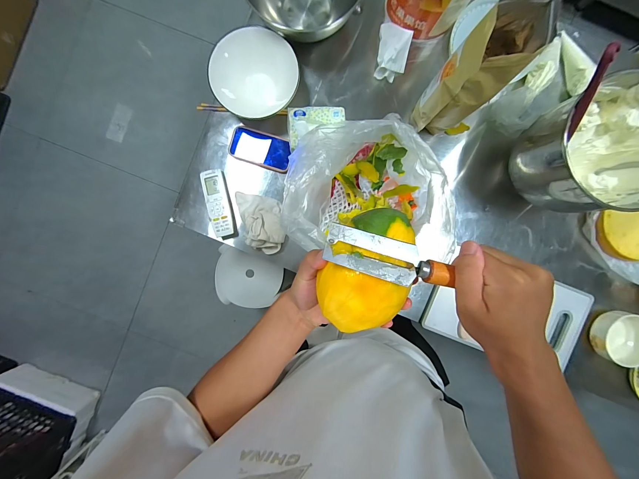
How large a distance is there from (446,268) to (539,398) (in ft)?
0.471

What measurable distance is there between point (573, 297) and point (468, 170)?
15.87 inches

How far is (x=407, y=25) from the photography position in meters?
0.615

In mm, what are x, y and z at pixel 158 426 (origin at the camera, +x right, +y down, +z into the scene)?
(-171, 199, 286)

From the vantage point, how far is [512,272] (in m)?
0.229

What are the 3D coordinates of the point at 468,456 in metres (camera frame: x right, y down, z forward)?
(0.169, 0.248, 0.307)

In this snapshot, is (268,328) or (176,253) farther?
(176,253)

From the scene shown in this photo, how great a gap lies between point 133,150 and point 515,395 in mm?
1945

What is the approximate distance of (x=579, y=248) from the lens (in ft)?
2.207

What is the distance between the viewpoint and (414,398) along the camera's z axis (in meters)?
0.357

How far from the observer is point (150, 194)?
158.9cm

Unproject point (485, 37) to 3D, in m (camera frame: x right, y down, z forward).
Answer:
(0.238, -0.289, 0.387)

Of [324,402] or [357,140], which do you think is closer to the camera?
[324,402]

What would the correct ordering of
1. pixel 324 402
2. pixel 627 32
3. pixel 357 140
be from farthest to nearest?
pixel 627 32 → pixel 357 140 → pixel 324 402

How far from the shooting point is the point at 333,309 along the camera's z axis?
28.3 cm

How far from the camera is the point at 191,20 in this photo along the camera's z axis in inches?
60.46

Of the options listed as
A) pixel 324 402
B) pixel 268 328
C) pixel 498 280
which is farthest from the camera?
pixel 268 328

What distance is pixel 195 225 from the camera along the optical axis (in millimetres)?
666

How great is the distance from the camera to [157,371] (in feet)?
5.328

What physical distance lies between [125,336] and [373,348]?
5.476 ft

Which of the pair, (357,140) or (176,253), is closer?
(357,140)

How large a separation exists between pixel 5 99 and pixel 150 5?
101.2 centimetres

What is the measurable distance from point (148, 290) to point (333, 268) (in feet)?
5.289
